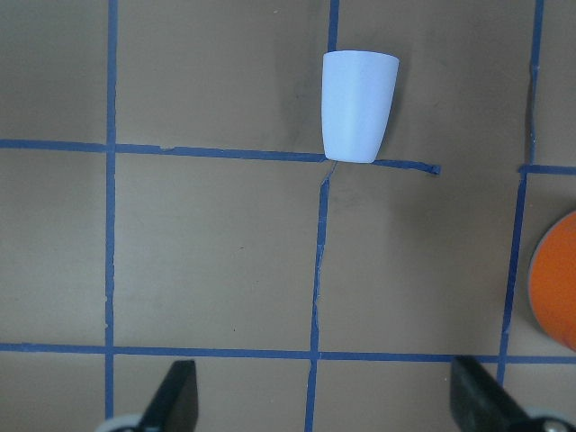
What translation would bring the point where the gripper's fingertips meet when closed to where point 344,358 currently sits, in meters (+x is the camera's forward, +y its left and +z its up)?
(0.348, -0.055, -0.114)

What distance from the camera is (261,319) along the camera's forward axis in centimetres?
49.8

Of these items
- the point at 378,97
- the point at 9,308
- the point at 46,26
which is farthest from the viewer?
the point at 9,308

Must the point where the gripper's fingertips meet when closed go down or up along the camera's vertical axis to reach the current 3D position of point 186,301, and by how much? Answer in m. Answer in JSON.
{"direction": "down", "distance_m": 0.041}

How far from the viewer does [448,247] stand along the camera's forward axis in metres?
0.499

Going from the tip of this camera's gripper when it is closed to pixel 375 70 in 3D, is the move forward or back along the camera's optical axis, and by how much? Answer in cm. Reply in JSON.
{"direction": "forward", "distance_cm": 24.1}

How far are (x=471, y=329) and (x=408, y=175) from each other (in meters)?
0.206

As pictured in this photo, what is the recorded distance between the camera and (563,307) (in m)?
0.453

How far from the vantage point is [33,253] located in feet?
1.565

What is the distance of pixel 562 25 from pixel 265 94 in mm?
349

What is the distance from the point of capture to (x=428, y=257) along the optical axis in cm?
49.9

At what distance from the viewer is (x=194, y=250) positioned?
0.485 metres

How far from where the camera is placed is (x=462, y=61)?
475mm

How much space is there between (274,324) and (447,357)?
21.8 cm

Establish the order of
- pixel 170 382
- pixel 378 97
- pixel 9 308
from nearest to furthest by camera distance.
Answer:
pixel 170 382
pixel 378 97
pixel 9 308

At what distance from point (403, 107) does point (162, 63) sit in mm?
275

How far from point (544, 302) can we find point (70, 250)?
0.552 metres

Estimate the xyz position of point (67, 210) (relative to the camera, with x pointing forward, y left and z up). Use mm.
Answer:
(473, 252, 8)

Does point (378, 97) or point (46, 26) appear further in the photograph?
point (46, 26)

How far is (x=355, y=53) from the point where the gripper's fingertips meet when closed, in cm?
32.4

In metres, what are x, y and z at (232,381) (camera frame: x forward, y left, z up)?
(0.506, 0.068, -0.198)

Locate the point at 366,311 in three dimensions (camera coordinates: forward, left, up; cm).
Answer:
(50.3, -9.3, -11.4)

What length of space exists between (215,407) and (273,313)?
0.137 m

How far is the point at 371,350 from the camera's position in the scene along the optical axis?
509 millimetres

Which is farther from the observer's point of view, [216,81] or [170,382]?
[216,81]

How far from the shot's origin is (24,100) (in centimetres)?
45.8

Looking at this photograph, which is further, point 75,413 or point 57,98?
point 75,413
